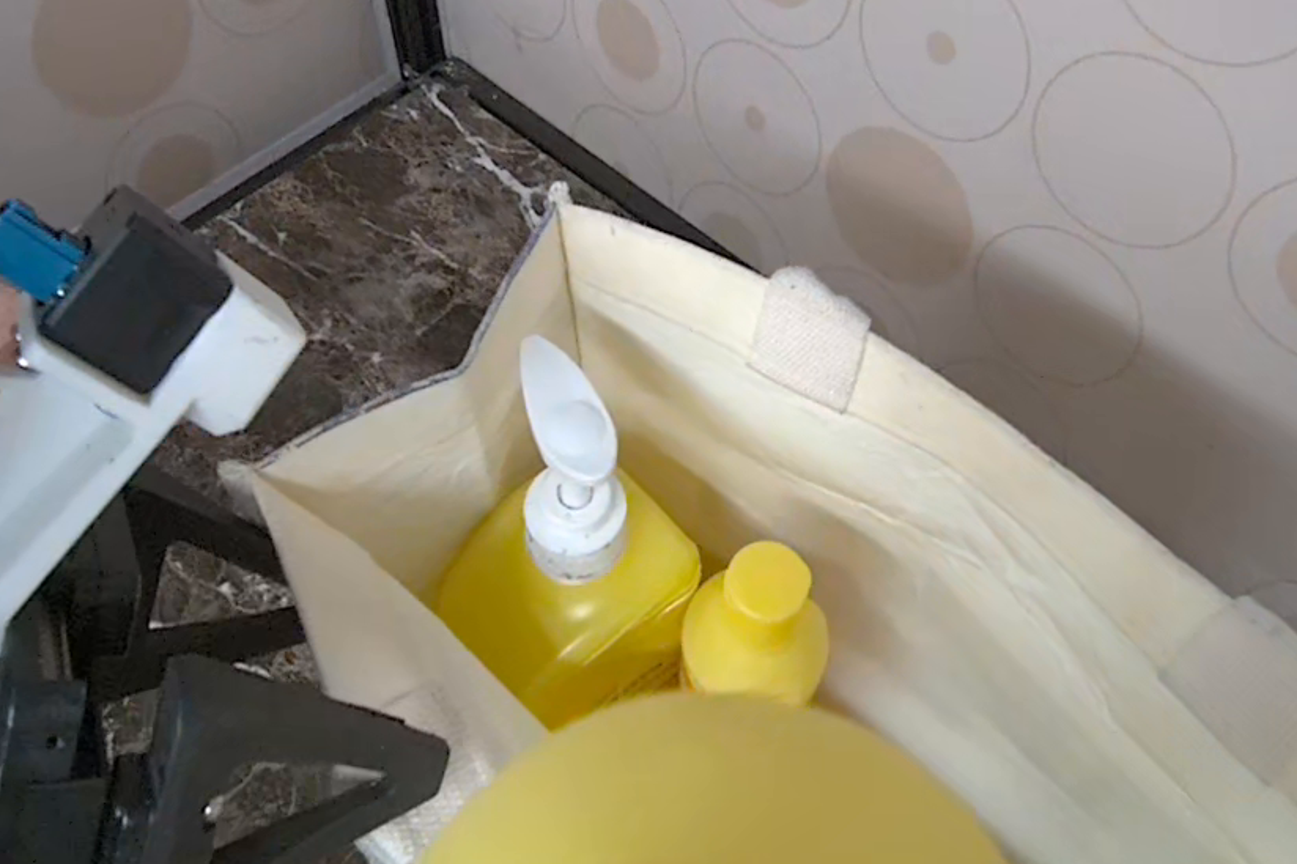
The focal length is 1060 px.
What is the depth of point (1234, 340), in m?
0.551
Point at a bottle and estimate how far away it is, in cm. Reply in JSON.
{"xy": [757, 627], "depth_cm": 34.7}
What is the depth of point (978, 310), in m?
0.659
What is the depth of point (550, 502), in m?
0.347
